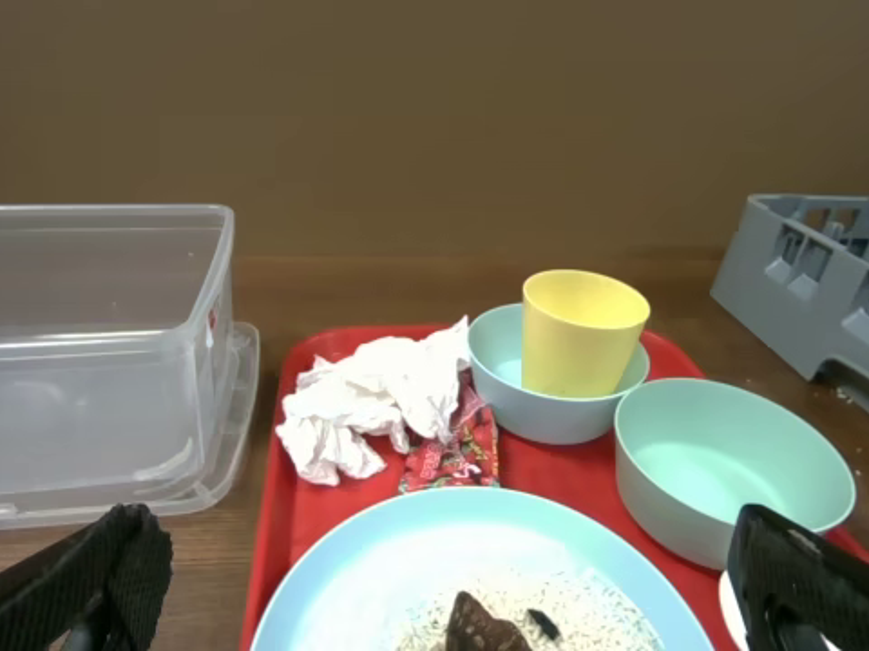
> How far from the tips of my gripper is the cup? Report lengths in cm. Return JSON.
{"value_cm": 25.6}
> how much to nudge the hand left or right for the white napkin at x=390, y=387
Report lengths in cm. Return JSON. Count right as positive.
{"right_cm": -3.7}
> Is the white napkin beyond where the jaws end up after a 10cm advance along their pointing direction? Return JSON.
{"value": true}
